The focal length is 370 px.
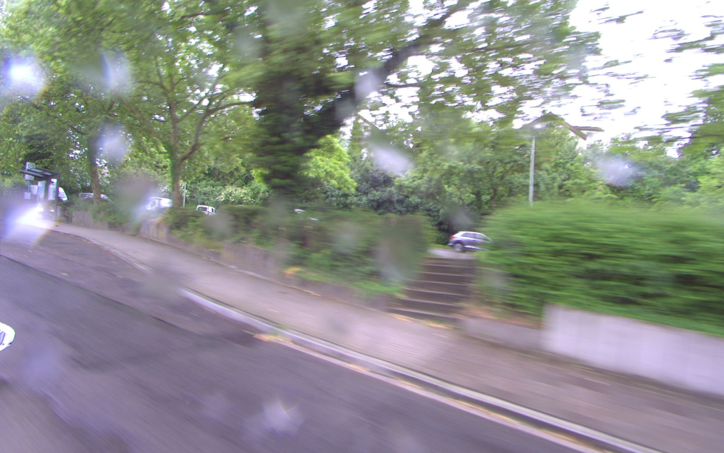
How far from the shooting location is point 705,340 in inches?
186

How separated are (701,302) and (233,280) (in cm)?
844

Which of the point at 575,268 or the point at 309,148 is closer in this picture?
the point at 575,268

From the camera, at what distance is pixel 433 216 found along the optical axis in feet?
155

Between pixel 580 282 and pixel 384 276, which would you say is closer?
pixel 580 282

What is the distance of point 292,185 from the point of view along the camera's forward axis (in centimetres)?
1029

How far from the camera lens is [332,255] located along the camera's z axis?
26.8 feet

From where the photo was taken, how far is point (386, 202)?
46.8 m

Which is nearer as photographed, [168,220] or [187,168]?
[168,220]

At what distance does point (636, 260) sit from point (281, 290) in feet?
20.6

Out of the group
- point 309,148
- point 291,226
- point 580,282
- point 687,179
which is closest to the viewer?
point 580,282

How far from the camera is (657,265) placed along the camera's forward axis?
502cm

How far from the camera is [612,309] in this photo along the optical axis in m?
5.35

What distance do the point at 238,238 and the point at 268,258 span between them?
164cm

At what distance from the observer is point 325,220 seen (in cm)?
980

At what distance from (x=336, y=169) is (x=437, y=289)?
91.2 feet

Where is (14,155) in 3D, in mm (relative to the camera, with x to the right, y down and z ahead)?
(-26439, -5900, 28202)

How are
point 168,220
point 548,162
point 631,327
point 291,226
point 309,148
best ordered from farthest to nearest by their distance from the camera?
point 168,220, point 309,148, point 291,226, point 548,162, point 631,327

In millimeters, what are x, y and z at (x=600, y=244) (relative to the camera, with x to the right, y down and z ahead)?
(3506, 111, 5494)

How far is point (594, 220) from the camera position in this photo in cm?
571

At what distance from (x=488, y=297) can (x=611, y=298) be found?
1.88m

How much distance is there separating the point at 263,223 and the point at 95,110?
15659 millimetres

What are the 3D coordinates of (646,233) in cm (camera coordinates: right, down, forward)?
(403, -5, 530)
